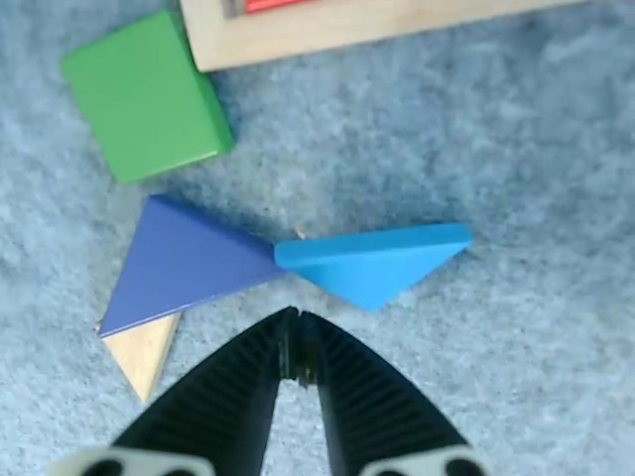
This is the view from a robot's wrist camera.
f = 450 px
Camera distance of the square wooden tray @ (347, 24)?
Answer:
about 10 centimetres
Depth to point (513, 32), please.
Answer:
about 10 centimetres
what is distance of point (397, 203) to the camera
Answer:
about 12 centimetres
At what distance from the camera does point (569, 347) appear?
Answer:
about 12 centimetres
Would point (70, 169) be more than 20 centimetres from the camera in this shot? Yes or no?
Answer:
no
